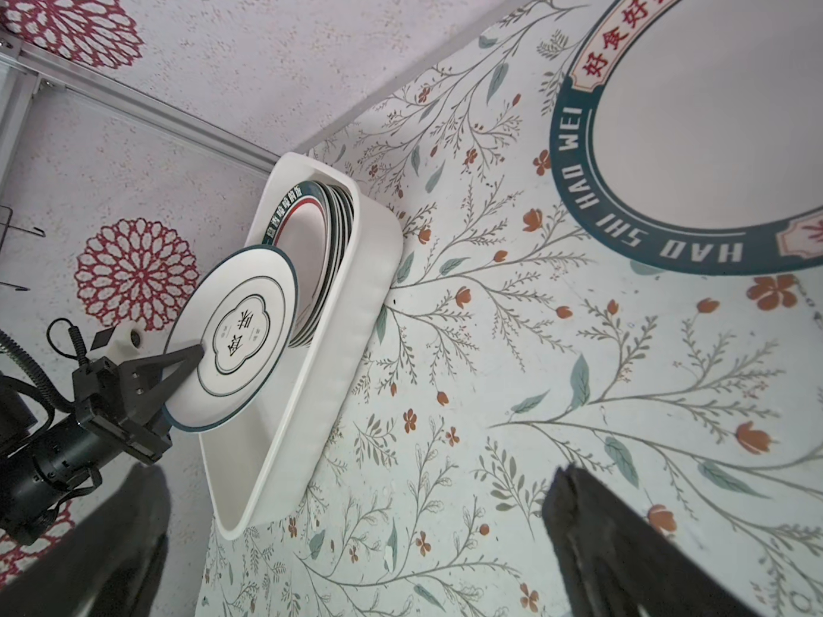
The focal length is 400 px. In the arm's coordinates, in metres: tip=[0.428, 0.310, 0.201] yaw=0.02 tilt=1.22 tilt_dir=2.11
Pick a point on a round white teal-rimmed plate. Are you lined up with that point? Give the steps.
Round white teal-rimmed plate: at (237, 316)
Going straight down, the gripper lands at: (664, 485)
Offset right in the image ≈ -0.321 m
Offset up in the image ≈ 0.153 m
Image right, in the arm's axes = (cos(yaw), sin(yaw)) = (cos(0.02), sin(0.02)) = (1.000, 0.020)
Image up, in the arm's axes = (-sin(yaw), cos(yaw)) = (-0.020, 1.000)
Move = offset right * image right + offset up * image up = -0.321 * (1.000, 0.020) + 0.153 * (-0.020, 1.000) = (-0.324, 0.147) m
Target = tip + move = (0.428, 0.310) + (-0.324, 0.147) = (0.104, 0.457) m
Length of the move = sqrt((-0.324)^2 + 0.147^2) = 0.356 m
Lined up (within 0.02 m)? 0.356 >= 0.02, so no
